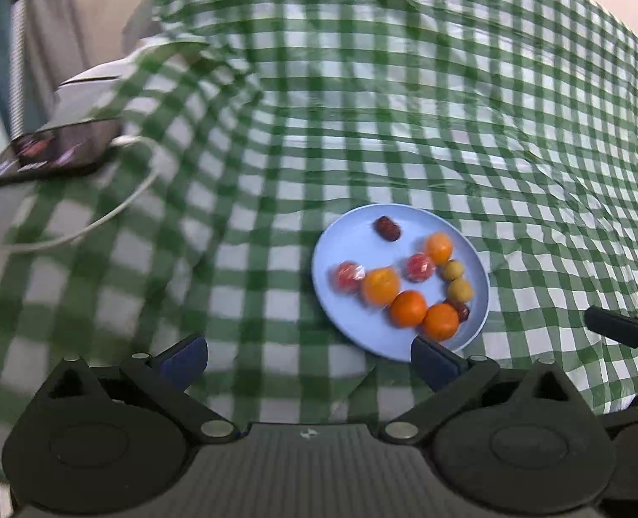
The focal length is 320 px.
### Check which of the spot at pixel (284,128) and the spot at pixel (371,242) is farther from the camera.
spot at pixel (284,128)

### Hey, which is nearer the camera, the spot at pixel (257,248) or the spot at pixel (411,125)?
spot at pixel (257,248)

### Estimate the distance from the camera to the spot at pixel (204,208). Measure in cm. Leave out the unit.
33.2

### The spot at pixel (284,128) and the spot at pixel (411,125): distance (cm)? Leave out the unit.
23.2

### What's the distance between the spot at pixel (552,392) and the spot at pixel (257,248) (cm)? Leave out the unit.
32.1

